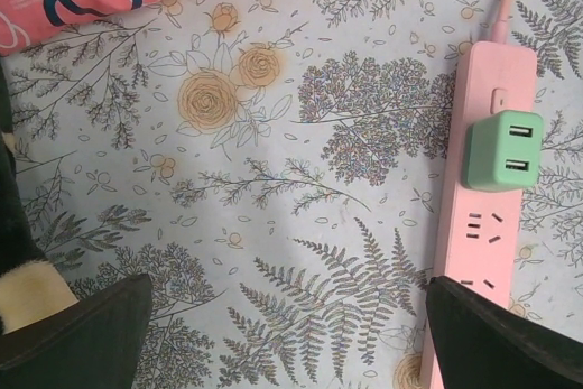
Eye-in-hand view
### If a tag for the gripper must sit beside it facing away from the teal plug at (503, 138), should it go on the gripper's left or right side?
Left

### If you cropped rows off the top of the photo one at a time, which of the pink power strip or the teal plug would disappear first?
The teal plug

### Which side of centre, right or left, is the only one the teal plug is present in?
Right

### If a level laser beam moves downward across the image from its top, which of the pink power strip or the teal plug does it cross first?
The teal plug

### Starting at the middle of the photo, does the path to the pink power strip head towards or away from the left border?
Away from

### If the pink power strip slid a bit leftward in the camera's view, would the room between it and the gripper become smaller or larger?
Smaller

